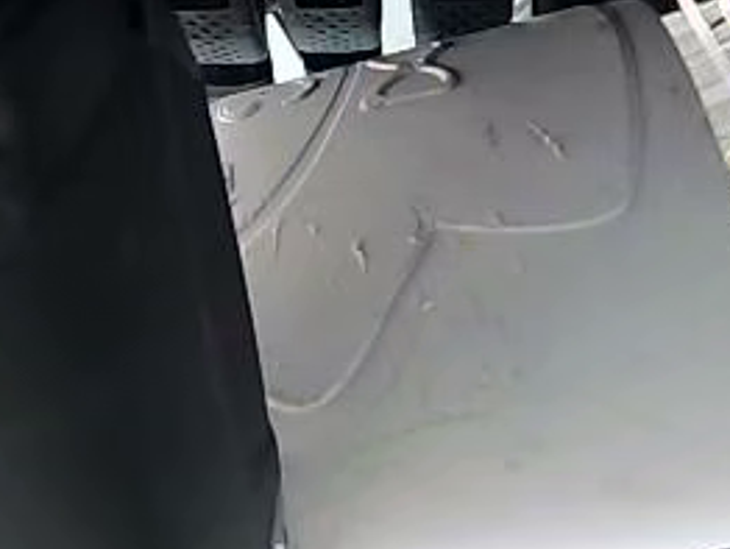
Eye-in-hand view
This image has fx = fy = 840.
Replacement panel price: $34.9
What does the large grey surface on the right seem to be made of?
Metal or hard plastic
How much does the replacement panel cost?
$34.9
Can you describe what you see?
A smooth grey panel with raised curved lines and small marks fills most of the close-up view, with a large black shape on the left and dark dotted pads along the top.
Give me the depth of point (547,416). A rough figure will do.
Roughly 8 cm
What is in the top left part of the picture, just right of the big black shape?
Dark pads with a dotted texture
